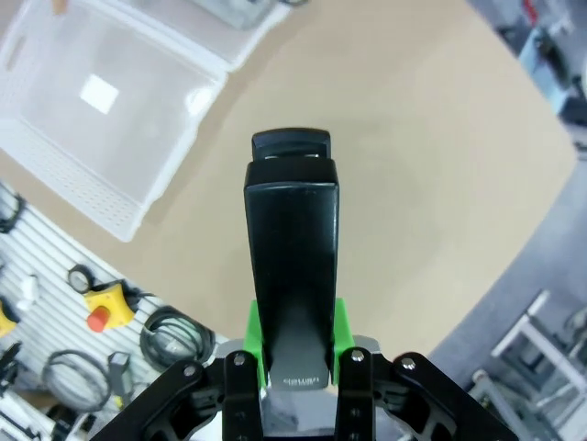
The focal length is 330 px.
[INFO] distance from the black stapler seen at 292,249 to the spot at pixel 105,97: 38.7 centimetres
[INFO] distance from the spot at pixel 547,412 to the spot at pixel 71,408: 329.6 centimetres
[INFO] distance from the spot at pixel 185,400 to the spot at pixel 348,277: 38.1 centimetres
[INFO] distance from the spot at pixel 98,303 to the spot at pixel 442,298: 60.0 centimetres
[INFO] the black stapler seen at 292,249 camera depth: 10.1 centimetres
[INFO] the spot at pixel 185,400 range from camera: 9.3 centimetres
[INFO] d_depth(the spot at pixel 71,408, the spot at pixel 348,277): 23.3 centimetres
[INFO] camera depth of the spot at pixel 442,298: 48.4 centimetres
